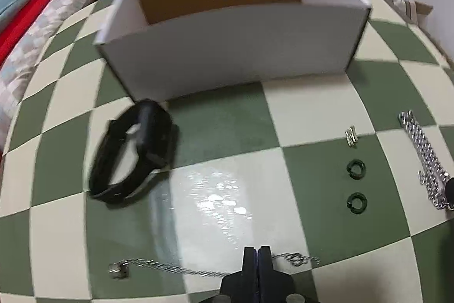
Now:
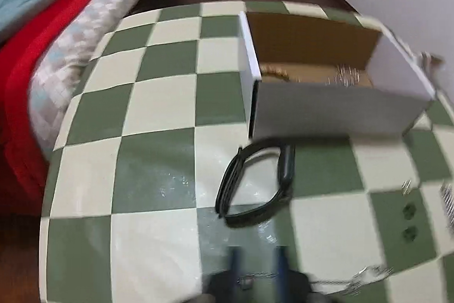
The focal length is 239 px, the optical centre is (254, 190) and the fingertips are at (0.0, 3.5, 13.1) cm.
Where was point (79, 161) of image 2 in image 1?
[14, 163]
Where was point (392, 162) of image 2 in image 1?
[328, 105]
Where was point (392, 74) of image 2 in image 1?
out of view
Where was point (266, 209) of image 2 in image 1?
[134, 184]
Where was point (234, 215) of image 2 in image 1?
[101, 194]
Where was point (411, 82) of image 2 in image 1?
out of view
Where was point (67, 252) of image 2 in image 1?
[7, 247]
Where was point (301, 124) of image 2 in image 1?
[183, 77]
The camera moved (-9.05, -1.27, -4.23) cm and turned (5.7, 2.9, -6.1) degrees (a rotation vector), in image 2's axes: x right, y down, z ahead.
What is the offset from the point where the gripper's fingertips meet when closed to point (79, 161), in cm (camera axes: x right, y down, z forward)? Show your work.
In image 1: (14, 163)
Lens distortion: too large to triangulate
Depth by eye ≈ 18.8 cm
Right of the camera ≈ -17.3 cm
Down from the camera ≈ -2.9 cm
Offset = (right, down, depth) − fingertips = (-17.3, -2.9, 18.8) − (0.0, 3.5, 13.1) = (-17.3, -6.4, 5.7) cm
Between the fingers? no
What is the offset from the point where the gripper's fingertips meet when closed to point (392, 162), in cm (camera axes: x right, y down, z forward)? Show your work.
In image 1: (328, 105)
Lens distortion: too large to triangulate
Depth by eye ≈ 21.9 cm
Right of the camera ≈ 14.5 cm
Down from the camera ≈ -2.9 cm
Offset = (right, down, depth) − fingertips = (14.5, -2.9, 21.9) − (0.0, 3.5, 13.1) = (14.5, -6.4, 8.8) cm
Between the fingers? no
